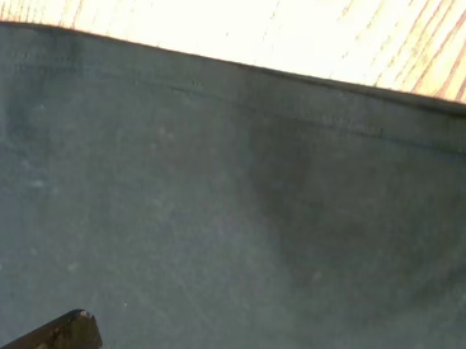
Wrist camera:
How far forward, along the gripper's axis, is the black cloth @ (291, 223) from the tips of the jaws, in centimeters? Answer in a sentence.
In the gripper's forward direction, the gap from the tips to the black cloth @ (291, 223) measures 10.7 cm.

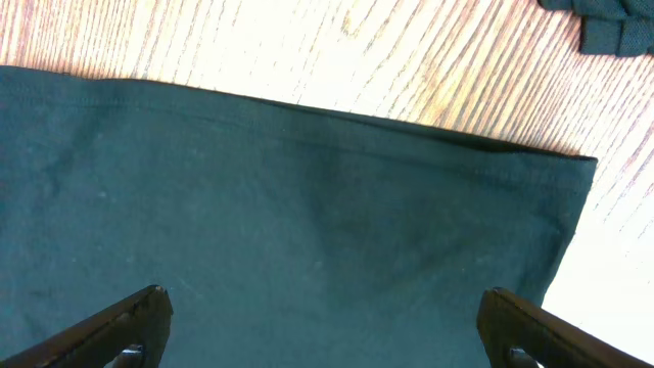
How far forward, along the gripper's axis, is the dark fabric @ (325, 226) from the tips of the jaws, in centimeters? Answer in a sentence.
In the gripper's forward direction, the gap from the tips to the dark fabric @ (325, 226) measures 10.6 cm.

